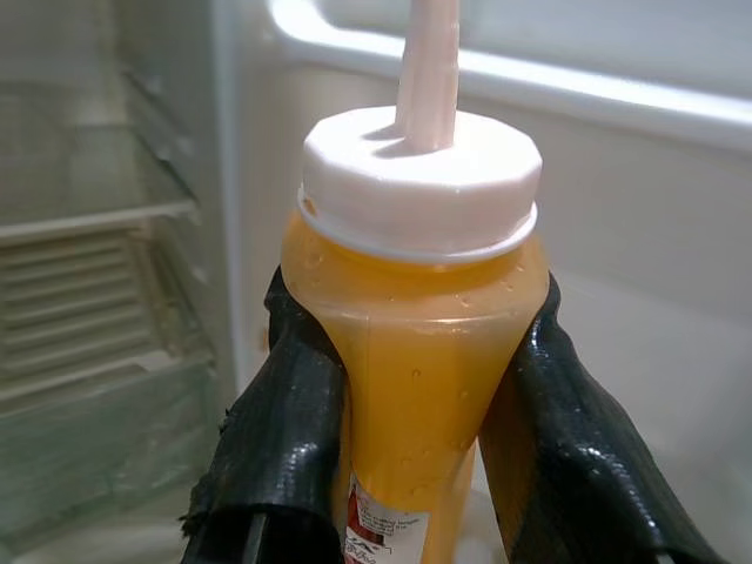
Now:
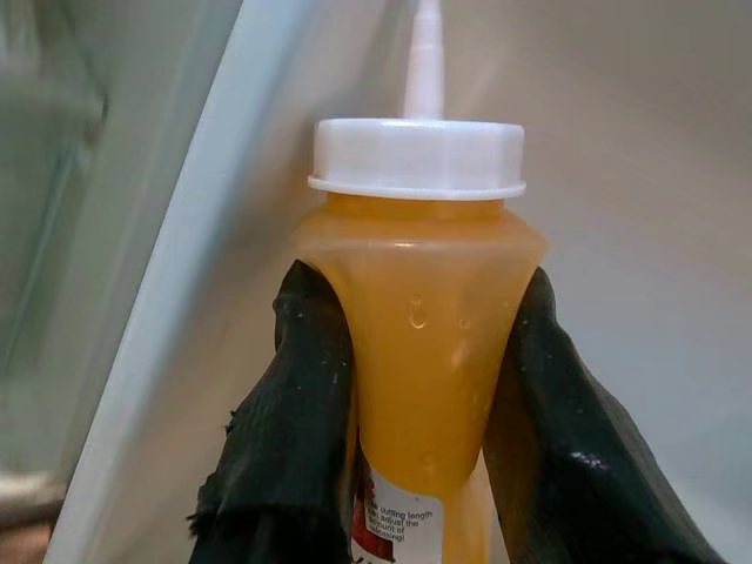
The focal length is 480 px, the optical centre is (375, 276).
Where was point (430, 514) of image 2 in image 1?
moved
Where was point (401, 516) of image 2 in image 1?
moved
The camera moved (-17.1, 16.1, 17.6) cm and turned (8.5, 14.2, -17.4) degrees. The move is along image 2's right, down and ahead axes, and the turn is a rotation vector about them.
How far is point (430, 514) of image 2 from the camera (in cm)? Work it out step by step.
In image 1: it moved, so can't triangulate
Depth by eye ≈ 8.1 cm
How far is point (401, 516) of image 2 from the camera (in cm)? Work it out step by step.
In image 1: it moved, so can't triangulate
Depth by eye ≈ 8.1 cm
